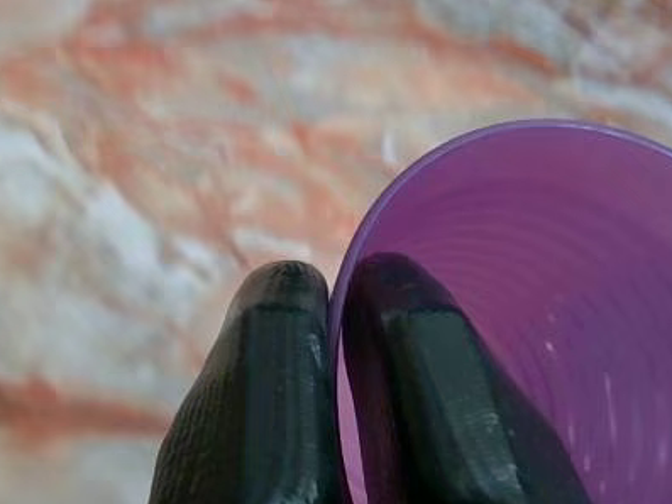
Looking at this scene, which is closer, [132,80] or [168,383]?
[168,383]

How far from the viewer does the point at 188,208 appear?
30.2 cm

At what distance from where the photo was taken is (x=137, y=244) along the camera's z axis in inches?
10.94

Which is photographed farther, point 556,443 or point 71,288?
point 71,288

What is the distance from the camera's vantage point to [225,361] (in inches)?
2.80

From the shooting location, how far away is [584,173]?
120 mm

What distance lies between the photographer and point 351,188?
35.1 cm

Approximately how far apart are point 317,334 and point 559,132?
62 mm

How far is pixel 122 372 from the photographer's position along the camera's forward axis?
235 mm

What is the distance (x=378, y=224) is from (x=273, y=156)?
0.248 metres

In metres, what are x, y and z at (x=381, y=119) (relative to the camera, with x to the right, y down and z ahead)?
(0.026, -0.079, 0.409)

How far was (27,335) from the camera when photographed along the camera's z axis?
0.233 meters

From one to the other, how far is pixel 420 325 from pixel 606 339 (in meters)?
0.080

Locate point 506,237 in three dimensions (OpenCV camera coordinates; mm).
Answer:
(32, -3, 133)

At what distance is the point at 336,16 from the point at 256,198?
0.715 feet

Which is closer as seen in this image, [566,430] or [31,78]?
[566,430]

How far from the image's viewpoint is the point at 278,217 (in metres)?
0.319

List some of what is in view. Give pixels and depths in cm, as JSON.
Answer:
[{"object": "cup", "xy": [610, 389], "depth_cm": 14.0}]
